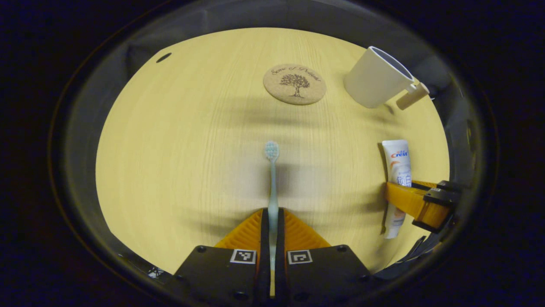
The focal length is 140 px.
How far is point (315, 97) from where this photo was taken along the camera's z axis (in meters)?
0.148

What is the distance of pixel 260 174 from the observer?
0.441ft

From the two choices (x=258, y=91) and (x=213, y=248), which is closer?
(x=213, y=248)

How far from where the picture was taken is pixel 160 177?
126mm

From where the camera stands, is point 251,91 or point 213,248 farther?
point 251,91

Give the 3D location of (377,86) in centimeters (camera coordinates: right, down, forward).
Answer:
(12.5, -9.2, 10.8)

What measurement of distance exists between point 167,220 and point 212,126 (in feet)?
0.495

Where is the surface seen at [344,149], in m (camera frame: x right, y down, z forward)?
(0.083, -0.005, 0.142)

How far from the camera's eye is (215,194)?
5.06 inches

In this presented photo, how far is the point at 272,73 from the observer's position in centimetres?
15.2

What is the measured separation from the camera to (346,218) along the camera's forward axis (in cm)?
12.8

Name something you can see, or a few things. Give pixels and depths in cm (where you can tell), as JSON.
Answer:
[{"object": "toothbrush", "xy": [272, 179], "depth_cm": 13.2}, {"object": "bench", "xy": [178, 162], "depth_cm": 13.1}, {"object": "toothpaste", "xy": [398, 164]}]

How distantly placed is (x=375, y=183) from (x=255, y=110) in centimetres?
18.3

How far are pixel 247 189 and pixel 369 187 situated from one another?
5.75 inches

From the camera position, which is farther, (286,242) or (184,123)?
(184,123)

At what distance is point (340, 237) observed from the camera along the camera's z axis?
123mm

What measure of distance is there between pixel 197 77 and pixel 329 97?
18.8 centimetres

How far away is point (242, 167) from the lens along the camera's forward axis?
0.134 meters
